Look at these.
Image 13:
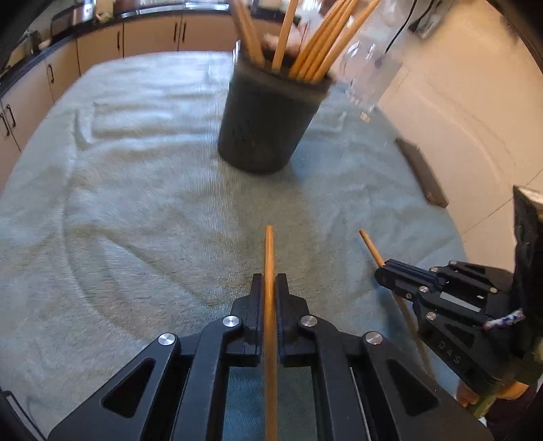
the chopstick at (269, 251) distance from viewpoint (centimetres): 14
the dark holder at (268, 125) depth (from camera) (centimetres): 14
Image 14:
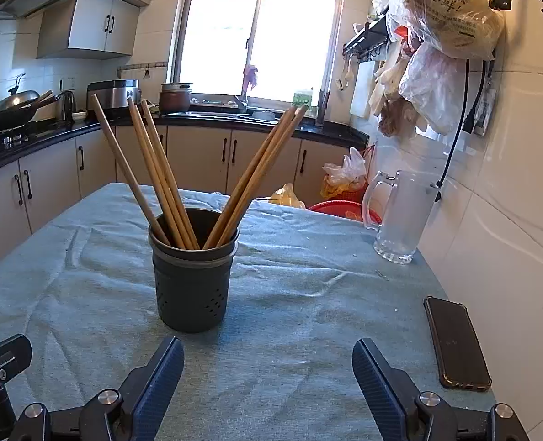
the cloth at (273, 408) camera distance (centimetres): 20
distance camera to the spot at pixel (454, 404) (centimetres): 20
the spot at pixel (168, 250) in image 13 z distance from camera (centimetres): 13
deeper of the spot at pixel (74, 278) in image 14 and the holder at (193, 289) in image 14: spot at pixel (74, 278) in image 14
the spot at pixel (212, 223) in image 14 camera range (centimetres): 28
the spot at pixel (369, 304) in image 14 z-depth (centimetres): 34
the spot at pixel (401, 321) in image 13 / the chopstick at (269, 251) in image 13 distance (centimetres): 15
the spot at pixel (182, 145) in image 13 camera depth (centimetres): 18
